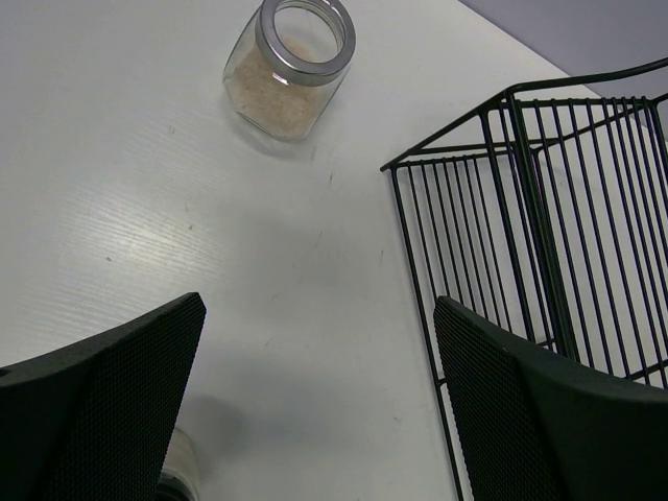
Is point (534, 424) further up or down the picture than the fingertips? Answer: Down.
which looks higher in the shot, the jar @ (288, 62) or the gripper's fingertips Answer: The jar @ (288, 62).
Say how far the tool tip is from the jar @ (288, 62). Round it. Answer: 0.18 m.
